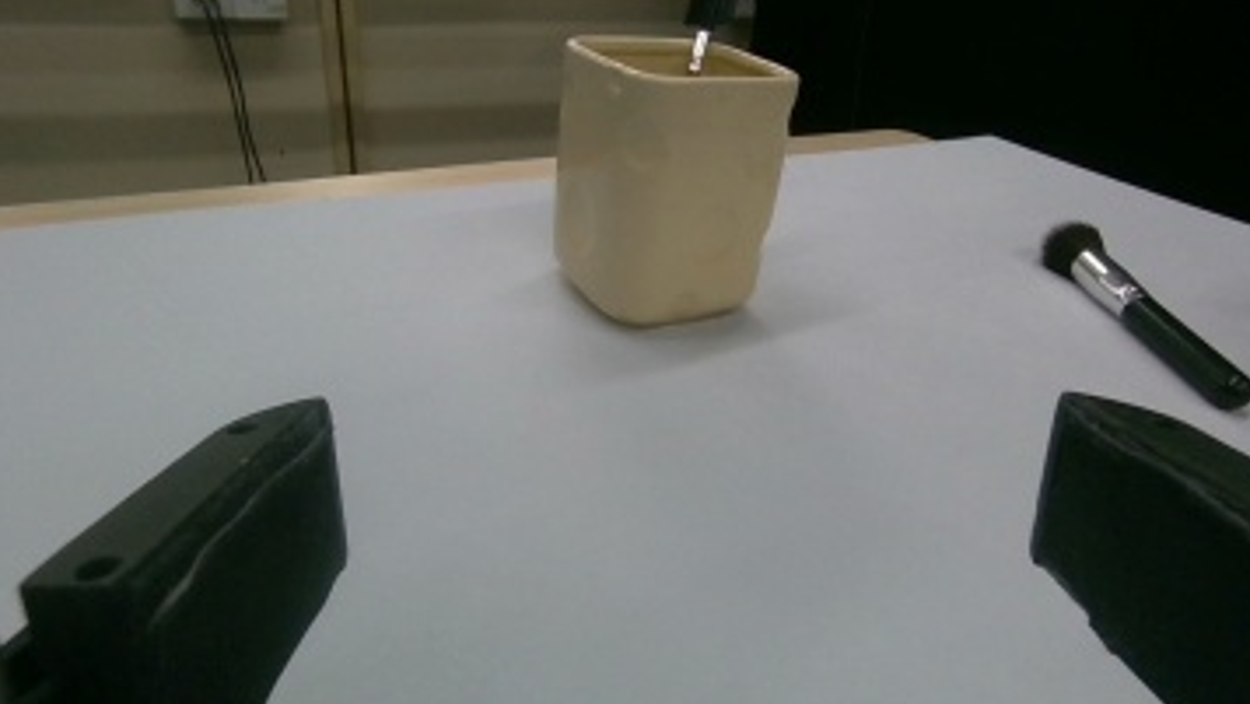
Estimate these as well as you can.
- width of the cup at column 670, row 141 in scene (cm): 9.4
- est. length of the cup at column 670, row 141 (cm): 13.4
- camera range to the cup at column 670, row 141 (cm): 28.9
